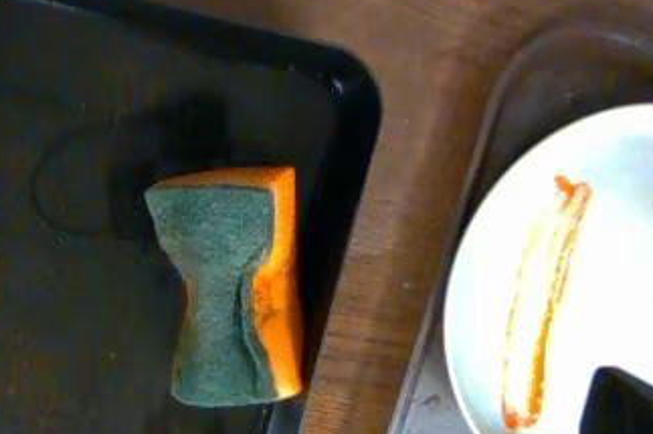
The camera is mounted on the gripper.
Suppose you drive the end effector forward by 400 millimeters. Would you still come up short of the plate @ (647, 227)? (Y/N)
N.
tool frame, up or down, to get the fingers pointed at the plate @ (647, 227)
Down.
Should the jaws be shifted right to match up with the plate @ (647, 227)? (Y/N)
Y.
